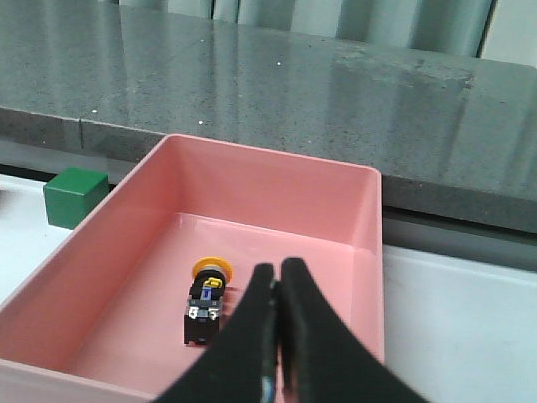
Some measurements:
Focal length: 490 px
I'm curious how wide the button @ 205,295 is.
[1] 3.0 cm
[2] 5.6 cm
1
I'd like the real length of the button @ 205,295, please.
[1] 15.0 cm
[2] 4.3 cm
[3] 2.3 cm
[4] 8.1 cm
4
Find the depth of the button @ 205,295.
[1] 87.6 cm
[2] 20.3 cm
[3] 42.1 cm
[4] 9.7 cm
3
